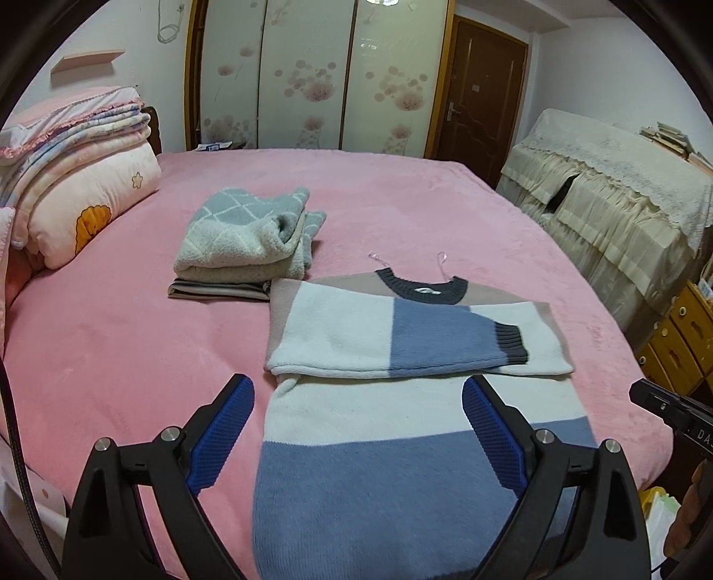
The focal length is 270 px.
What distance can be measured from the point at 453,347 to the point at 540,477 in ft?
1.079

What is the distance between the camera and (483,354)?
35.4cm

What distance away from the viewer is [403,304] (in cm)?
41.0

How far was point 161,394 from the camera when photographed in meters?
0.270

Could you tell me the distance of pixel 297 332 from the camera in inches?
14.13

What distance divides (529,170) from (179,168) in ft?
6.894

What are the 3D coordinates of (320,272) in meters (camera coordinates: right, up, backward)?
(-0.062, 0.053, -0.488)

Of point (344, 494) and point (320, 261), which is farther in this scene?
point (320, 261)

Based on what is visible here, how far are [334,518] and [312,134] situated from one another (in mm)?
2336

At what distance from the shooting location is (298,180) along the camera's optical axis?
93.5 cm

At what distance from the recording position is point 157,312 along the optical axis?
375mm

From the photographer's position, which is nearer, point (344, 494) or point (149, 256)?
point (344, 494)

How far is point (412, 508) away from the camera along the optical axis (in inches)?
8.14

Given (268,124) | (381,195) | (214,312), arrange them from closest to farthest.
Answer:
(214,312), (381,195), (268,124)

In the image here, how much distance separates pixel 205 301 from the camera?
0.413m

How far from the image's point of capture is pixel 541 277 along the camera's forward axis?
549 millimetres

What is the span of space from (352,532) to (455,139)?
3.122 metres

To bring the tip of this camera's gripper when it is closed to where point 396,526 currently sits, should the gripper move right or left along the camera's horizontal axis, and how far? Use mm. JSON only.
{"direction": "right", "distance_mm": 39}

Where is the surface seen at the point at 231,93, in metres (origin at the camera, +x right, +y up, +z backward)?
(-1.027, 1.734, -1.603)

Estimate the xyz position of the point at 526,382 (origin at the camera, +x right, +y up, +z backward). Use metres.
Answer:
(0.248, -0.115, -0.329)

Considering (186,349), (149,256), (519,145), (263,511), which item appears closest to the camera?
(263,511)

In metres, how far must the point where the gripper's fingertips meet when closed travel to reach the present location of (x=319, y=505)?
0.178

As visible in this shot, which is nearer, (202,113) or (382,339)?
(382,339)

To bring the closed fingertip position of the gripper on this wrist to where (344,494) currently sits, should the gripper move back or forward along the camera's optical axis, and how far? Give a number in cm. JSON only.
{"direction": "forward", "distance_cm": 8.7}

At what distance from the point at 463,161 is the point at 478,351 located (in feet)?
9.519

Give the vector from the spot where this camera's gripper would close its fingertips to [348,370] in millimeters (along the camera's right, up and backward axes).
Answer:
(-7, -46, -190)

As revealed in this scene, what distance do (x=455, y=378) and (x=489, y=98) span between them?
10.155 ft
